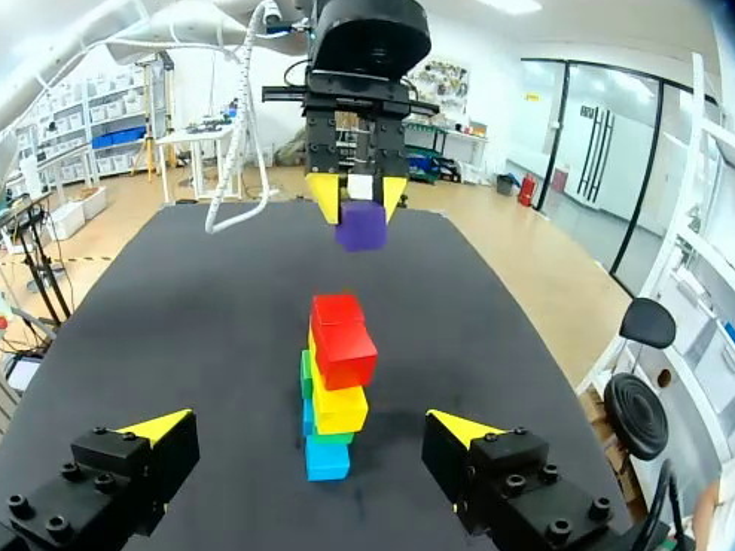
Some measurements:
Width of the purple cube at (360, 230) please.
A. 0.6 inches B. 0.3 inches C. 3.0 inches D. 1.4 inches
D

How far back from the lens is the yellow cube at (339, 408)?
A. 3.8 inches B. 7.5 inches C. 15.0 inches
B

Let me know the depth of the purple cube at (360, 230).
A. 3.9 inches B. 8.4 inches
B

